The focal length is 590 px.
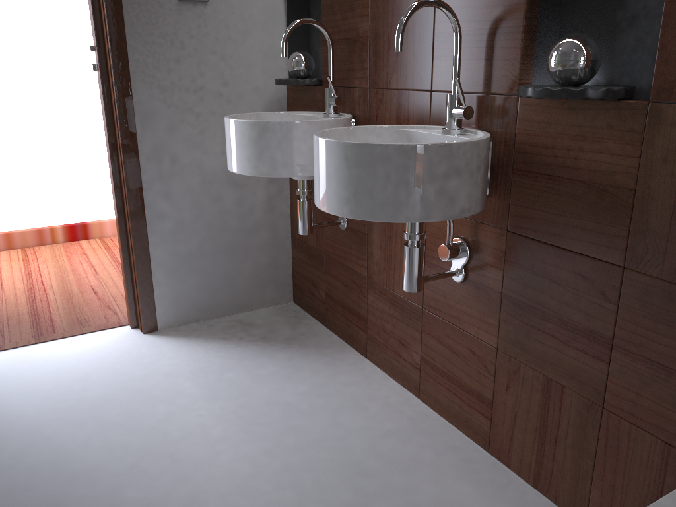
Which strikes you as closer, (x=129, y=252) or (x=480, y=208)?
(x=480, y=208)

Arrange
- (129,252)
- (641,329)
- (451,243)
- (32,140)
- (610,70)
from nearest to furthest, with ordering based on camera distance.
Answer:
(641,329) < (610,70) < (451,243) < (129,252) < (32,140)

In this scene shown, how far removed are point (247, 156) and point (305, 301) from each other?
915 millimetres

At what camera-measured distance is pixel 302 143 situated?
174 cm

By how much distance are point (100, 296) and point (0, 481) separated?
1.30 meters

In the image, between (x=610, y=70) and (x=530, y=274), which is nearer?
(x=610, y=70)

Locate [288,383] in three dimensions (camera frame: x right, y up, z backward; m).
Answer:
(-0.17, -0.44, -1.98)

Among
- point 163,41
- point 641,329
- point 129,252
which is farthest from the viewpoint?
point 129,252

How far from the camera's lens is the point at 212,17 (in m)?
2.17

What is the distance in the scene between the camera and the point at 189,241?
92.4 inches

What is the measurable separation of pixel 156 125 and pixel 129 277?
2.02ft

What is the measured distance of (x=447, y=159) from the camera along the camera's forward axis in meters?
1.22

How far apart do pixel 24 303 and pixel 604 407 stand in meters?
2.45

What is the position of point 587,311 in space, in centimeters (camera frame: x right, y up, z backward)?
(53, -12, -125)

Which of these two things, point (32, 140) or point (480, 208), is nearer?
point (480, 208)

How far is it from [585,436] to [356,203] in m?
0.73

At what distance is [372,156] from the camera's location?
3.98 ft

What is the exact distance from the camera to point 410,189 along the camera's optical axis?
4.00ft

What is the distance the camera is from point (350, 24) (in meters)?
1.89

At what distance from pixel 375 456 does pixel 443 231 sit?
65 cm

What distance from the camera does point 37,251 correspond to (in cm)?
341

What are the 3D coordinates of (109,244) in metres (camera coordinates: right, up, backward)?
(-1.38, 0.05, -3.54)

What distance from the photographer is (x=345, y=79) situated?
1.97 meters
